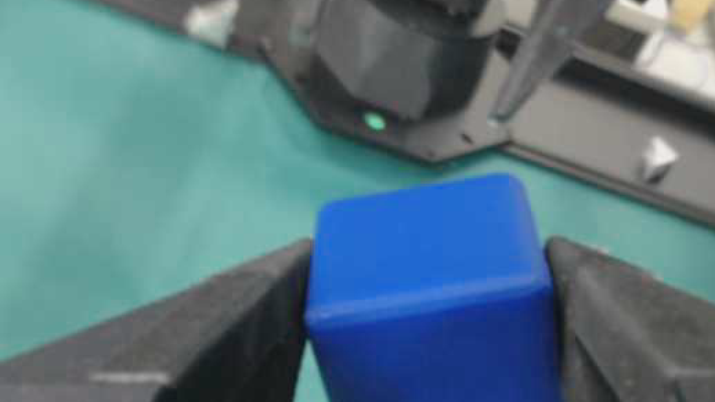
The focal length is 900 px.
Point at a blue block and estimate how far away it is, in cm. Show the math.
Pixel: (432, 318)
Opposite edges: (312, 346), (553, 308)
Size in the image = sqrt((553 - 312)^2 + (346 - 308)^2) = 244 px
Physical size ≈ 3.7 cm
Depth = focal length * physical size / size in the image = 900 * 3.7 / 244 = 13.6 cm
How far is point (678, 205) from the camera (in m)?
0.681
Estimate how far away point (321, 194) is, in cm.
59.0
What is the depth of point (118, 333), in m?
0.102
